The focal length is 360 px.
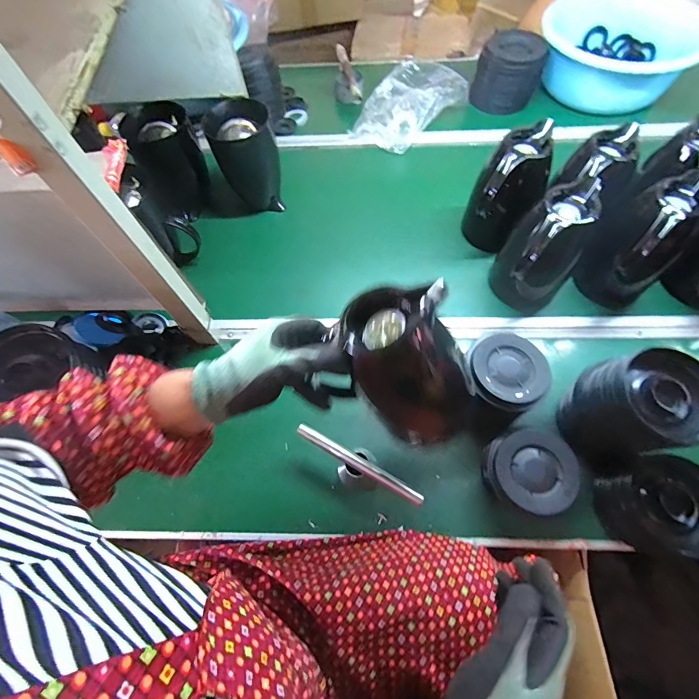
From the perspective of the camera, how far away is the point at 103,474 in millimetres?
321

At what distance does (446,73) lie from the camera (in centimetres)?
90.8

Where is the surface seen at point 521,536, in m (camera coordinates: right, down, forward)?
(0.246, 0.268, 0.515)

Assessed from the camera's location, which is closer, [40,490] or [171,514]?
[40,490]

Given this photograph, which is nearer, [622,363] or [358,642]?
[358,642]

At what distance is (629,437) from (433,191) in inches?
25.15

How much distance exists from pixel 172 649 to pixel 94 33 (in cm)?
73.6

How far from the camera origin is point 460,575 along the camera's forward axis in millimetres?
417

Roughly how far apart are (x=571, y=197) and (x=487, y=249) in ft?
0.596

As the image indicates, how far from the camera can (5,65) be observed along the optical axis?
27.9 cm

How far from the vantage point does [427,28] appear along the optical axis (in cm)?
127.1

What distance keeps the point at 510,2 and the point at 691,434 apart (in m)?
2.215

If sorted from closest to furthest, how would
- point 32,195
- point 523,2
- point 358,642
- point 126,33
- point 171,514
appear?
1. point 358,642
2. point 32,195
3. point 171,514
4. point 126,33
5. point 523,2

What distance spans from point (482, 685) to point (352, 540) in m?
0.227

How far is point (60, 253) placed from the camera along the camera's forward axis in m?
0.576

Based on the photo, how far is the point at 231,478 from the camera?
585mm

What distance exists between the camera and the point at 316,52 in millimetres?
1547

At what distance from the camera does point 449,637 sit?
1.262 feet

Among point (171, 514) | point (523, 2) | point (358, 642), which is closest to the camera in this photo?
point (358, 642)

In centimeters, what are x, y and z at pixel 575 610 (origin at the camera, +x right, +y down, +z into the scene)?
(32.3, 37.2, 51.4)

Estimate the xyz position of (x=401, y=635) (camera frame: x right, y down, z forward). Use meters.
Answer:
(0.055, 0.305, 0.385)

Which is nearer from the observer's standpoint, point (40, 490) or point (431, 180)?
point (40, 490)

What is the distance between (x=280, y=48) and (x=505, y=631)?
6.391 ft
